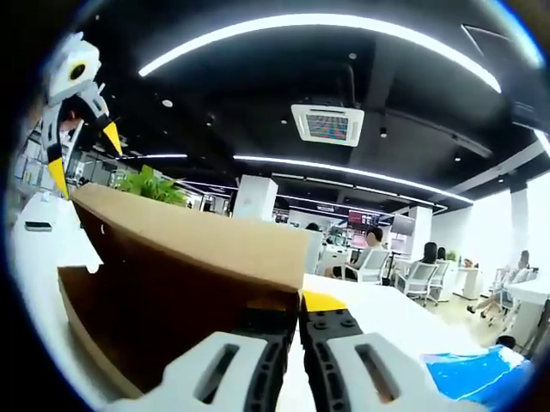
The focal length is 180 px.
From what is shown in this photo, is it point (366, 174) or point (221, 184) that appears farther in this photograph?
point (221, 184)

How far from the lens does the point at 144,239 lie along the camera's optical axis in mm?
89

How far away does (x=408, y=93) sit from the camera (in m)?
1.539

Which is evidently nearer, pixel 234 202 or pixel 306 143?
pixel 306 143

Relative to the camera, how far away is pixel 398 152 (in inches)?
107.14

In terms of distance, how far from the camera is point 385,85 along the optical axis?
1.584 meters

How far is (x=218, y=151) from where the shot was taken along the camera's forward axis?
13.169 feet

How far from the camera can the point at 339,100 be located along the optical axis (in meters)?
2.040

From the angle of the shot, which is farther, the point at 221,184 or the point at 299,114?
the point at 221,184

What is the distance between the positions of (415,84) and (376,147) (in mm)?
1491

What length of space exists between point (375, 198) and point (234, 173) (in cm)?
407.1

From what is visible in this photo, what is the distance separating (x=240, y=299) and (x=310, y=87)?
246.3 centimetres

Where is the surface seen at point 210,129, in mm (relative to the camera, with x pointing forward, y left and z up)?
(3160, 1539, 1596)

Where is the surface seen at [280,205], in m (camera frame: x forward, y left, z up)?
(5.078, 0.198, 0.084)

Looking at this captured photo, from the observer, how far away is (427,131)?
6.508ft

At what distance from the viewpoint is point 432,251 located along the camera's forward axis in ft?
6.031

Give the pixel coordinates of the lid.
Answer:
[189,236]

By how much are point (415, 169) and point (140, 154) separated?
753.0cm
